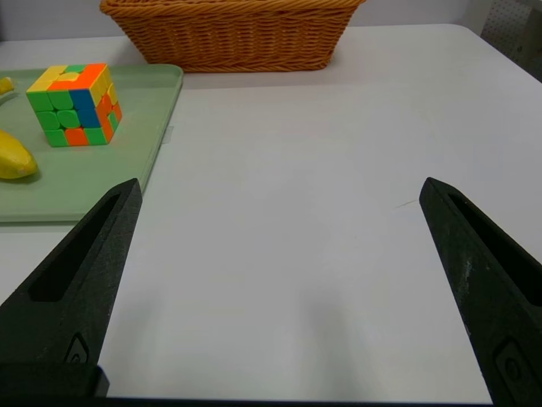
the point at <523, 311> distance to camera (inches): 2.9
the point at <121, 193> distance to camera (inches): 4.1
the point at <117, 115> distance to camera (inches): 13.9
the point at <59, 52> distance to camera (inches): 20.6
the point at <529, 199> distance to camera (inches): 10.9
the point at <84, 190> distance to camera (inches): 11.0
